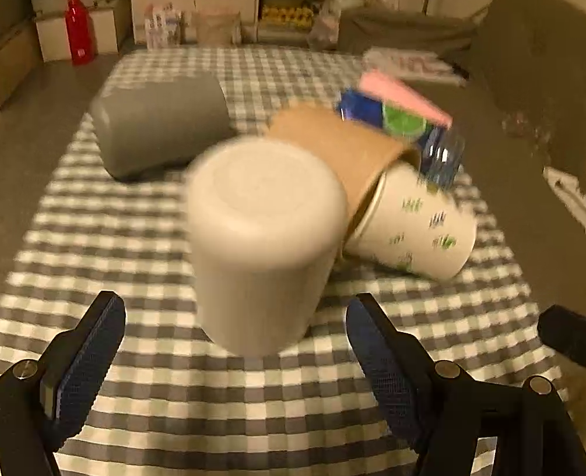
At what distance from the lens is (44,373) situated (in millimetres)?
61

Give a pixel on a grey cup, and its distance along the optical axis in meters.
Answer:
[158,131], 0.242 meters

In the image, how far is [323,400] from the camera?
18.1 cm

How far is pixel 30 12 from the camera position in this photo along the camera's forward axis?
1.271 m

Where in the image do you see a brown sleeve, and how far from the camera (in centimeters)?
[341, 146], 20.5 centimeters

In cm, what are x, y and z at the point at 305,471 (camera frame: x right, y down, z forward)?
(1.1, 11.8, 15.4)

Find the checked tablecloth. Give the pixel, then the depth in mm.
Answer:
(248,446), 158 mm

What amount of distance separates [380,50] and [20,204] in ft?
4.151

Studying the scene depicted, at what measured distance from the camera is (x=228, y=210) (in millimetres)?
127

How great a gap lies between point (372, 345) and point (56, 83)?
183.7cm

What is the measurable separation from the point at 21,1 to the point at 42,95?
2.088ft

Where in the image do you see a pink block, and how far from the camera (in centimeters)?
[406, 97], 30.9 centimeters

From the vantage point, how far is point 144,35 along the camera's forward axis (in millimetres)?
1641

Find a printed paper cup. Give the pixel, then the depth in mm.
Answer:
(417,228), 201 mm

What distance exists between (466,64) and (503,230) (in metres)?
0.844

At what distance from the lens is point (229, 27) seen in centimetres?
154.2

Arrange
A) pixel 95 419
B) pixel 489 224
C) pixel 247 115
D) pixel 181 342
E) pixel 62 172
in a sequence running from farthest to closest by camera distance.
pixel 247 115 → pixel 489 224 → pixel 62 172 → pixel 181 342 → pixel 95 419

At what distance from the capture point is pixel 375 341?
97 mm

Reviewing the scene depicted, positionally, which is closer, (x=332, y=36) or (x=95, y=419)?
(x=95, y=419)

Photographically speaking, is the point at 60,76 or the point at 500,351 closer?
the point at 500,351

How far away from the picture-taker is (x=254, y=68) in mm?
434

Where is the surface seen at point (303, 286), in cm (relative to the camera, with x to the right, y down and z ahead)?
(0.5, 2.0, 14.8)

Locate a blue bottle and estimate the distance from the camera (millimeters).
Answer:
(400,126), 259 millimeters
